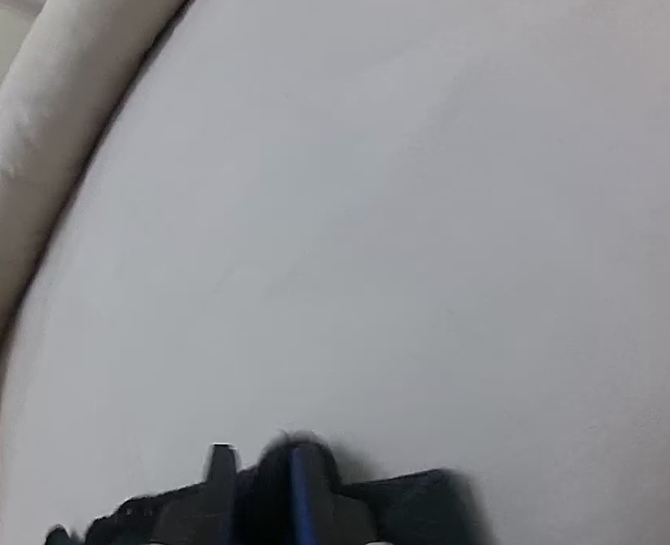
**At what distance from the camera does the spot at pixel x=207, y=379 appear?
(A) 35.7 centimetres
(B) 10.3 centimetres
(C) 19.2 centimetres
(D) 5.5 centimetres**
C

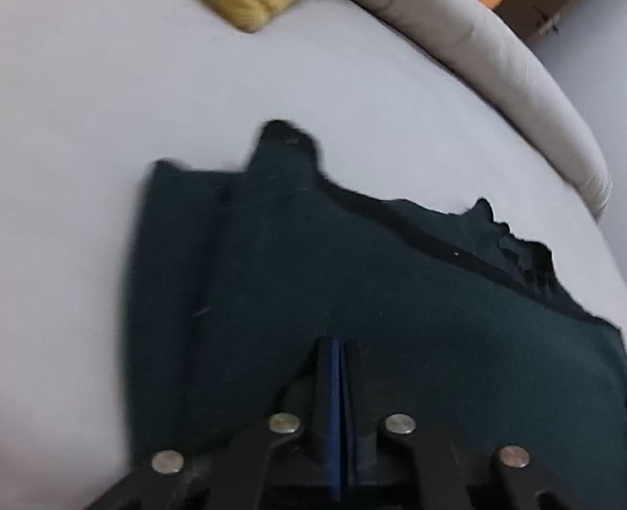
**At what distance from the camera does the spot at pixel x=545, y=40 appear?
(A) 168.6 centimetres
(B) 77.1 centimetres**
A

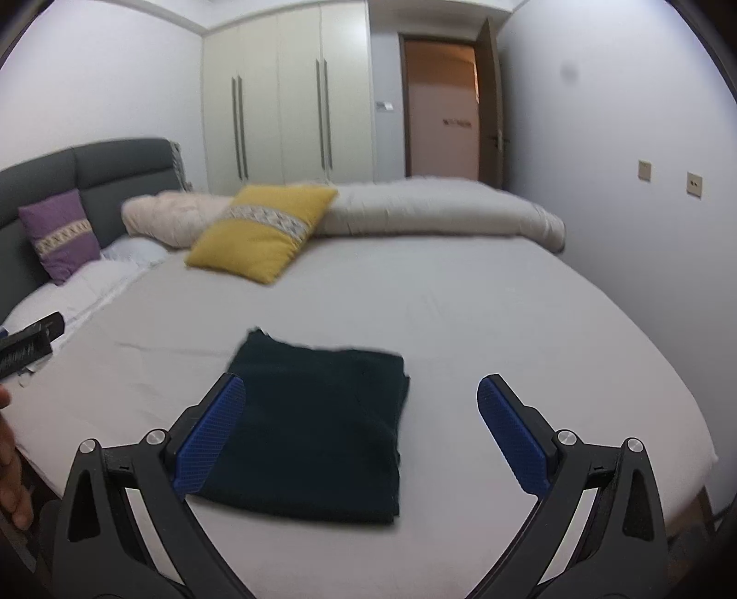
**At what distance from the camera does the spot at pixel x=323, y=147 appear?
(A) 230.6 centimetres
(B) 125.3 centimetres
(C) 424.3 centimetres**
A

